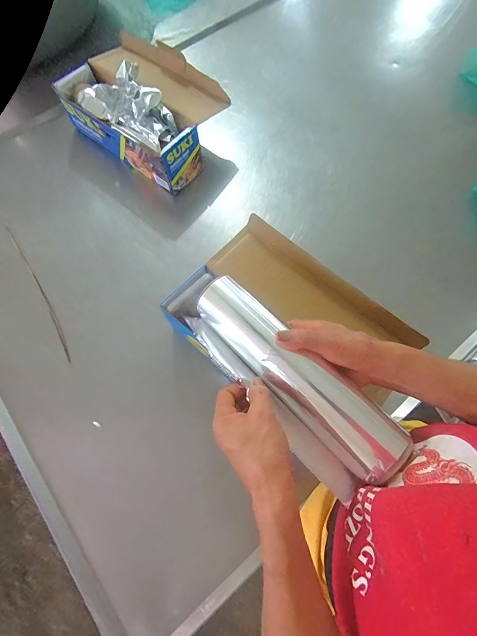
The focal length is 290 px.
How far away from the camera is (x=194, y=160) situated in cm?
64.8

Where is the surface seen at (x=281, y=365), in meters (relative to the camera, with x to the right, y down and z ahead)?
(0.055, 0.061, 0.373)

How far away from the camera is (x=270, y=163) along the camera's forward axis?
689 mm

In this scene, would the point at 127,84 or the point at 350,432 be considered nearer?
the point at 350,432

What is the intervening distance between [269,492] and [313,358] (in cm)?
16.0

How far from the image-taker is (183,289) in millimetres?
486

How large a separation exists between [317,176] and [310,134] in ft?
0.377

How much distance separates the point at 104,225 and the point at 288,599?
0.677 metres

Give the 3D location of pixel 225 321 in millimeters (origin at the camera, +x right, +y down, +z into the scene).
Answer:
(-19, 5, 413)

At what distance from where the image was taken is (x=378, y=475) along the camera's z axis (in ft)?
1.043

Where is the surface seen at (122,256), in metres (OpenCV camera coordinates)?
(-0.242, -0.129, 0.613)

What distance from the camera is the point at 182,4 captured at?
90.9 cm

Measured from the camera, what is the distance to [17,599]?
1.019m

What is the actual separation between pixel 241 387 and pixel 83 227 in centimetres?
52.5

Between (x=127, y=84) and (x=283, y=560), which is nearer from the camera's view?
(x=283, y=560)

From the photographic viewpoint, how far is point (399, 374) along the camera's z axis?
342mm

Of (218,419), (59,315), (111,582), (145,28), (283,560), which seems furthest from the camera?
(145,28)

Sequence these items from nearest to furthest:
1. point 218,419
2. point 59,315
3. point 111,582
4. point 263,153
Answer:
1. point 218,419
2. point 111,582
3. point 59,315
4. point 263,153

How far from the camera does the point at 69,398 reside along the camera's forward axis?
527 millimetres

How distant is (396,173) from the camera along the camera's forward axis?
70.5cm

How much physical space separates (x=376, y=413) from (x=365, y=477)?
0.071 meters

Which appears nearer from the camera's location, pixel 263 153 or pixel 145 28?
pixel 263 153

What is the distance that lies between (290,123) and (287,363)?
65.2cm
